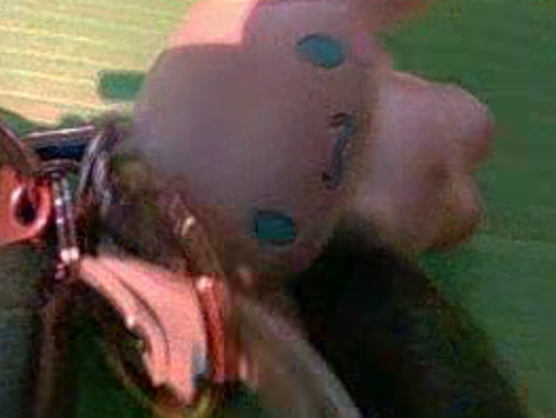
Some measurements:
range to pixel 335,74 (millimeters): 90
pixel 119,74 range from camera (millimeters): 117
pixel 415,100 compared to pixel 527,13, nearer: pixel 415,100
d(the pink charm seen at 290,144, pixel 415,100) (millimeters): 20
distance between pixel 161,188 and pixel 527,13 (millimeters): 63
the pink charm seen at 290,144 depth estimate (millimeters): 87
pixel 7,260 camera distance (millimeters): 85
